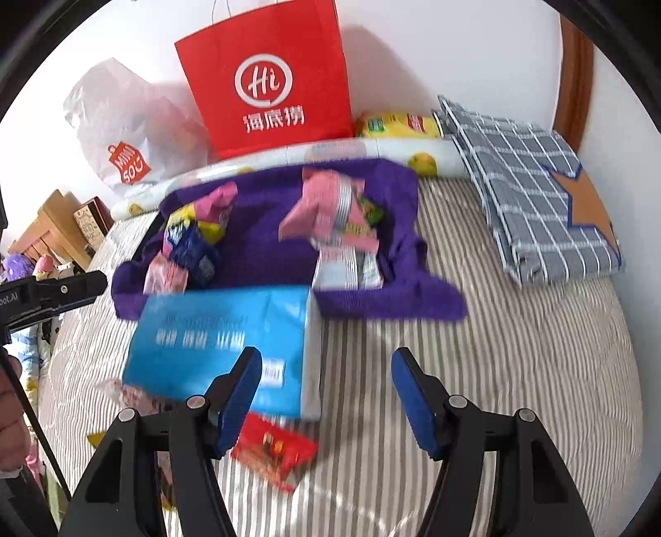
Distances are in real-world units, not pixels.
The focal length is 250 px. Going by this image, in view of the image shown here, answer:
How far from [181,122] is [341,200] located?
0.369m

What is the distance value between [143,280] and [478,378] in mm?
384

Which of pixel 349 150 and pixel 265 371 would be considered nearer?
pixel 265 371

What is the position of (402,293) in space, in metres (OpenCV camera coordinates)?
(0.057, 0.005, 0.185)

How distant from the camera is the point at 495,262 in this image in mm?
230

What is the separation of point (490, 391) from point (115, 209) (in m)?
0.651

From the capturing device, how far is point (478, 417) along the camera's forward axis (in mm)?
63

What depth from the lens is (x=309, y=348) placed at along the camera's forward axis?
15.7cm

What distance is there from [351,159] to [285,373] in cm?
27.6

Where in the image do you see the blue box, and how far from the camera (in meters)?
(223,326), 0.159 meters

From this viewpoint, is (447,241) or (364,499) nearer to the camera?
(364,499)

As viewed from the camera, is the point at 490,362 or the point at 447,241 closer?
the point at 490,362

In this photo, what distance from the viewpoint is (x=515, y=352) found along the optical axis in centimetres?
17.5

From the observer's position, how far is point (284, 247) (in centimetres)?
27.0

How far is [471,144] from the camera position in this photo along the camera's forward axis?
23.5 cm

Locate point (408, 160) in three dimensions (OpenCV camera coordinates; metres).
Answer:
(0.109, -0.169, 0.296)

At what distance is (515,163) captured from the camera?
0.831ft

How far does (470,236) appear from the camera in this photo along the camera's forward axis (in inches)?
10.03
